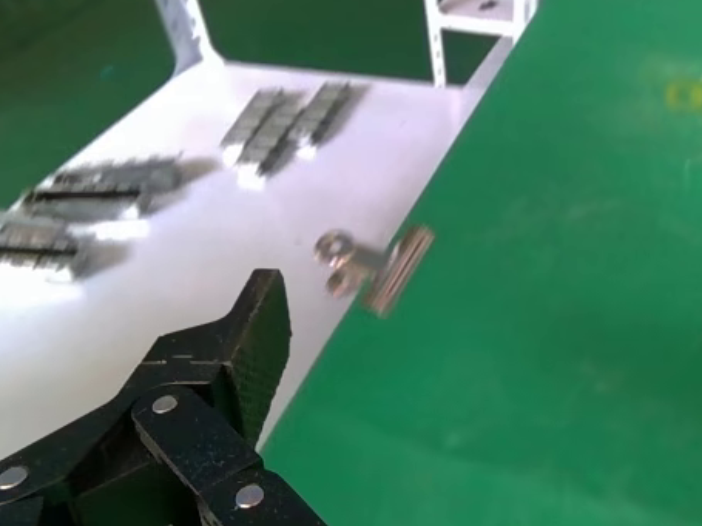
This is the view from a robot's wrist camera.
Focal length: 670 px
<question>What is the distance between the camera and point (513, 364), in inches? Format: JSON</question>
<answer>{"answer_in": 13.8}</answer>
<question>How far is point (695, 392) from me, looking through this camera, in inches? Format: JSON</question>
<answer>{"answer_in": 12.5}</answer>
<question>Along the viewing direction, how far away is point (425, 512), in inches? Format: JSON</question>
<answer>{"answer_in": 12.0}</answer>
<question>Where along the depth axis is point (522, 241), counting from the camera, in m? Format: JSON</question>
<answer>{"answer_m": 0.412}</answer>
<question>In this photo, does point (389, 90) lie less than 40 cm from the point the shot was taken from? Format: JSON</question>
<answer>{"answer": false}</answer>
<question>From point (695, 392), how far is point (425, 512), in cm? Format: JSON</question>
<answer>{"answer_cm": 14.7}</answer>
